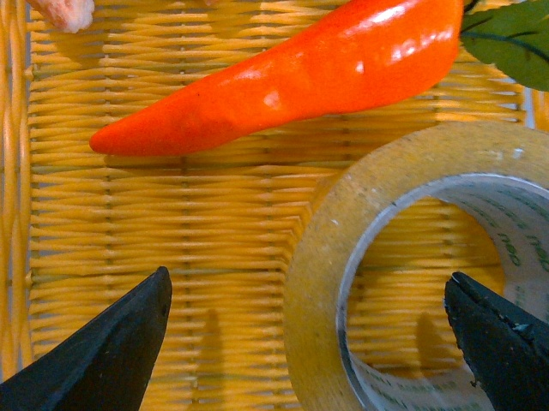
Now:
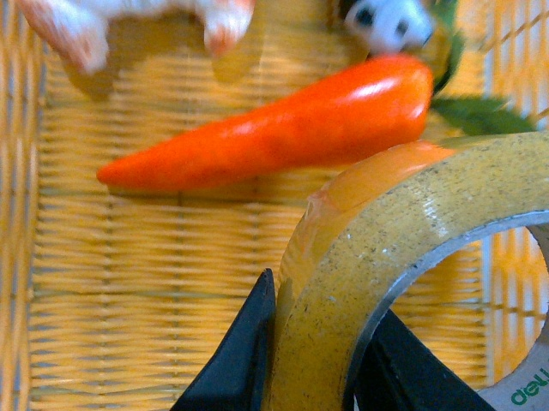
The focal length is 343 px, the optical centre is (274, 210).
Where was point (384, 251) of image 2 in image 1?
moved
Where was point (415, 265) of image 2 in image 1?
moved
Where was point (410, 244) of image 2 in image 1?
moved
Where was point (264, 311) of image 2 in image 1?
on the gripper
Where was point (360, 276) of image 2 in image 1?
moved
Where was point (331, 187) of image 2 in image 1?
moved
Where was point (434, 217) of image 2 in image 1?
moved
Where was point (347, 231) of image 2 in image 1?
moved
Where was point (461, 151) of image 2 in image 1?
moved
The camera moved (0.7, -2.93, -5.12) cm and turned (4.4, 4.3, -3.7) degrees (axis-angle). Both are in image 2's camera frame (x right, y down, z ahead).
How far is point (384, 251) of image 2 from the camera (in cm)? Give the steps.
In image 1: it moved, so can't triangulate
Estimated depth ≈ 6.6 cm
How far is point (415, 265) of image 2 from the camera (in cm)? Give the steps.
In image 1: it moved, so can't triangulate
Estimated depth ≈ 6.6 cm
